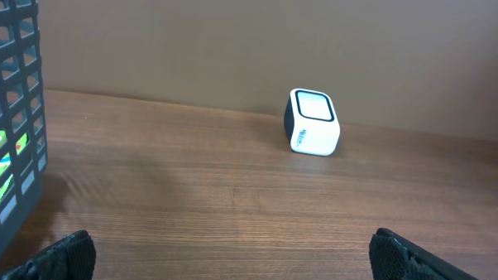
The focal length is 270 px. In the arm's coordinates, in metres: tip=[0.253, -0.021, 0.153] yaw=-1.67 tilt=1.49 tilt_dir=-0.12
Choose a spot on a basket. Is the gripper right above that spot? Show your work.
Basket: at (7, 148)
Going straight down, the gripper lands: below the image
Gap right in the image ~ -0.184 m
Gap up in the image ~ 0.131 m
Image right, in the arm's axes = (cos(yaw), sin(yaw)) = (cos(-1.67), sin(-1.67)) = (-0.099, -0.995)
Image up, in the arm's axes = (-sin(yaw), cos(yaw)) = (0.995, -0.099)
Move = gap right * image right + gap up * image up = -0.184 * (-0.099, -0.995) + 0.131 * (0.995, -0.099) = (0.149, 0.170) m
New position = tip + move = (0.253, -0.021) + (0.149, 0.170) = (0.402, 0.149) m
Length of the move = sqrt(0.149**2 + 0.170**2) = 0.226 m
Lined up (within 0.02 m)? 0.226 >= 0.02, so no
